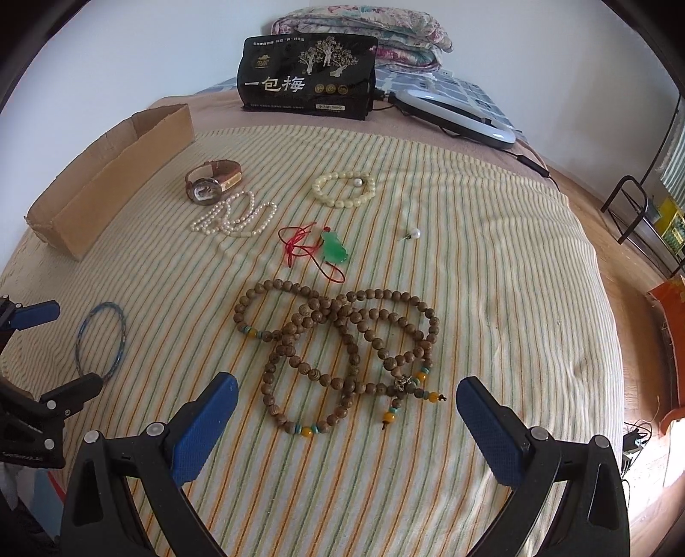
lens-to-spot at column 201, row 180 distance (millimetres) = 199
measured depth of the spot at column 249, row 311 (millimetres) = 163
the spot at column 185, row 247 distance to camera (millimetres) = 187
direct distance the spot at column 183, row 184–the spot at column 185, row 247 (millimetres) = 107
